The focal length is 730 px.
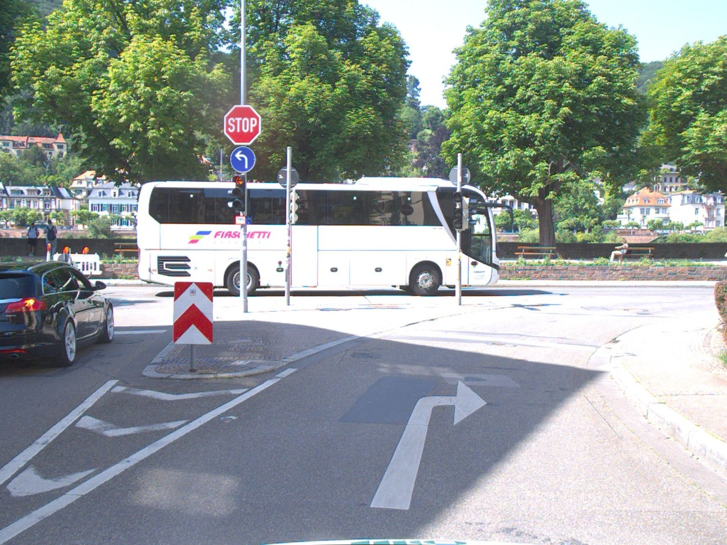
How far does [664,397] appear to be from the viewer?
7.81m

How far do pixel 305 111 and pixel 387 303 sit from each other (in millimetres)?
15389

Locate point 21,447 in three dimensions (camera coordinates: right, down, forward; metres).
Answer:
(-2.83, 1.38, 6.09)

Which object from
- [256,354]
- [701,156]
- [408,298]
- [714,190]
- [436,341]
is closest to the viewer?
[256,354]

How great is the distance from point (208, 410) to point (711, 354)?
24.9 feet

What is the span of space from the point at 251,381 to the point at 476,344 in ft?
17.5

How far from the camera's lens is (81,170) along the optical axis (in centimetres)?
3776

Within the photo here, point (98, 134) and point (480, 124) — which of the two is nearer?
point (98, 134)

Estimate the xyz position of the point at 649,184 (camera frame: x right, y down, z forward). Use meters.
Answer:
(15.69, -4.64, 40.16)

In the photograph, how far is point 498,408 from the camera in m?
7.90

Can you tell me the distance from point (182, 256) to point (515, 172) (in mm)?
22620

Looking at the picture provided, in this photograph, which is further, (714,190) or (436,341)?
(714,190)

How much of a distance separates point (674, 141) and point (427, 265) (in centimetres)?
2457

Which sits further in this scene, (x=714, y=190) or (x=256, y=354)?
(x=714, y=190)

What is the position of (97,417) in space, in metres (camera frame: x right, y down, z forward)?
(-2.61, 1.35, 7.23)

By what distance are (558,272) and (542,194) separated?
8.37 metres

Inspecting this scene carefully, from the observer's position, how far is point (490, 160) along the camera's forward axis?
3988cm

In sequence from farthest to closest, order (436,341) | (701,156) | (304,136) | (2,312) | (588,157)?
1. (701,156)
2. (588,157)
3. (304,136)
4. (436,341)
5. (2,312)

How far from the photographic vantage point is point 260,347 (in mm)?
11713

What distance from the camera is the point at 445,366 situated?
10633mm

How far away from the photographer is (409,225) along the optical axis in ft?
80.1

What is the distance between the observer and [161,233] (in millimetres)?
23241

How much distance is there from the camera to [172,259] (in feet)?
76.4
